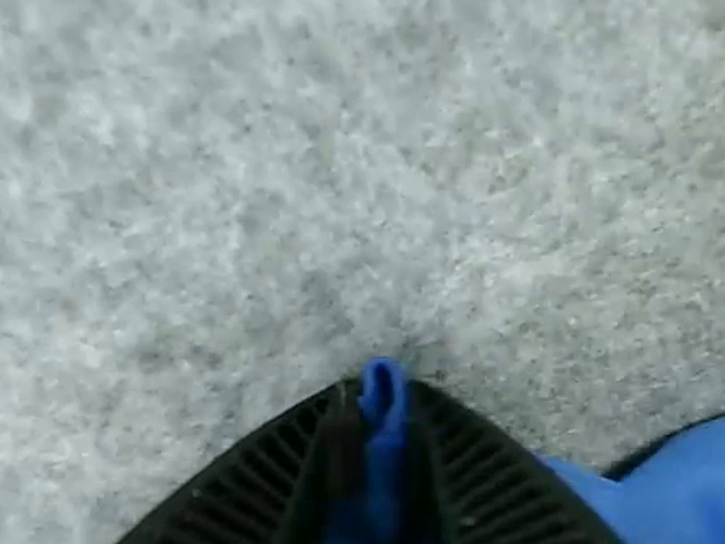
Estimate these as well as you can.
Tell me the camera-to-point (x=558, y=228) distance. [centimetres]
10.9 cm, roughly.

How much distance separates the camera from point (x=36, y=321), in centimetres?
The camera is 11.2 cm from point (x=36, y=321).

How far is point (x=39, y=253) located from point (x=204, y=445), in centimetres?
Somewhere around 3.9 cm.

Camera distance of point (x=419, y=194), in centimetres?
10.6 cm.

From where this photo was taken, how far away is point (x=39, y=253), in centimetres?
Roughly 10.8 cm from the viewpoint.

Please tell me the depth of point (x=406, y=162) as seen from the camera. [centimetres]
Maybe 10.4 cm.

